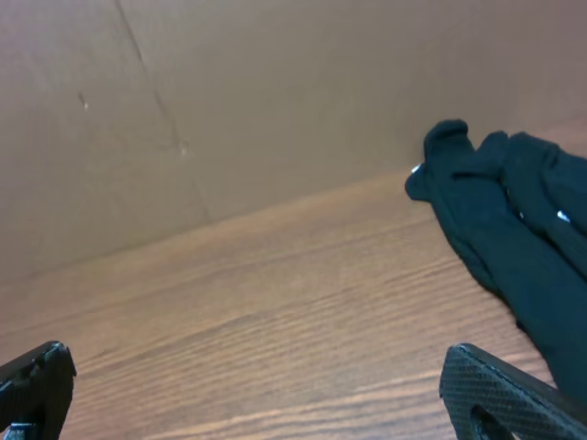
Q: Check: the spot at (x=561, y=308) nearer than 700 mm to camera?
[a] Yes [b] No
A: a
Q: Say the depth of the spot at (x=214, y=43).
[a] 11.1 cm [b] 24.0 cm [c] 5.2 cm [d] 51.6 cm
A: d
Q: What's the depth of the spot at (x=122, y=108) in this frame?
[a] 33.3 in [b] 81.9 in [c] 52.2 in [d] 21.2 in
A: d
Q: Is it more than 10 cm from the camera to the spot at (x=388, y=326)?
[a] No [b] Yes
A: b
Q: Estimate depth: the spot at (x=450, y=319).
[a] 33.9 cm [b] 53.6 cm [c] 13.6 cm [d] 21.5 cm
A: a
